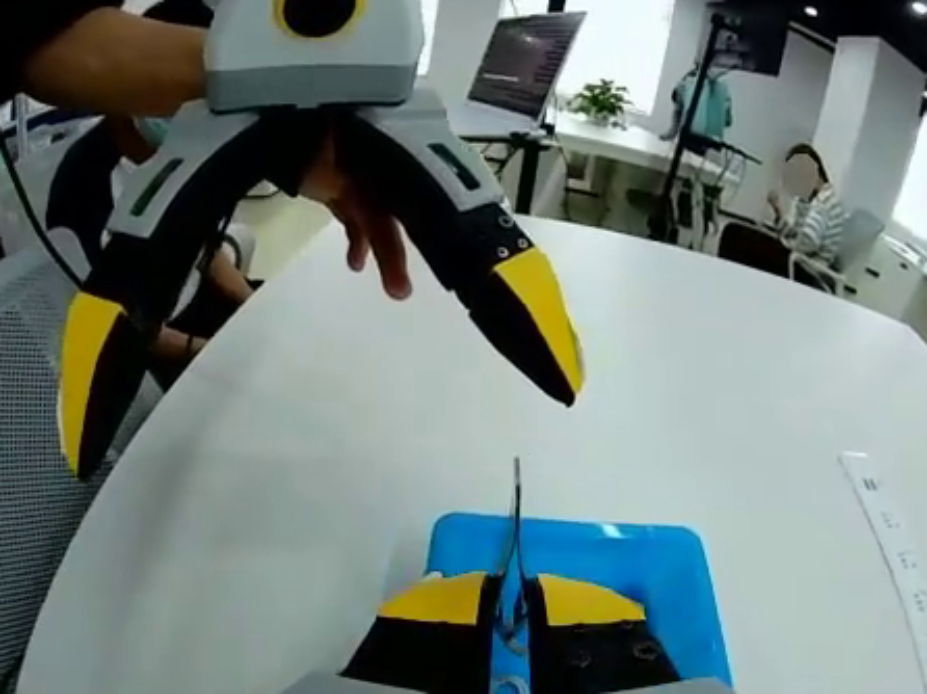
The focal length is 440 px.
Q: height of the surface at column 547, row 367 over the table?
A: 13.2 cm
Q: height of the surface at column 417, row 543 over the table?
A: 0.0 cm
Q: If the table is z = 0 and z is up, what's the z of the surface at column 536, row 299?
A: 14.8 cm
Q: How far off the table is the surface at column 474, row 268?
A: 15.3 cm
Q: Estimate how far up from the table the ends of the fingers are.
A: 8.6 cm
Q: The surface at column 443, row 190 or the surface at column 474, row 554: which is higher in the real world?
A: the surface at column 443, row 190
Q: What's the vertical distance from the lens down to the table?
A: 21.1 cm
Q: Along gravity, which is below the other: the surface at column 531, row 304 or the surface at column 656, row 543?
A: the surface at column 656, row 543
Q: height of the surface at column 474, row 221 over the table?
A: 16.4 cm
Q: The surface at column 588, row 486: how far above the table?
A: 0.0 cm
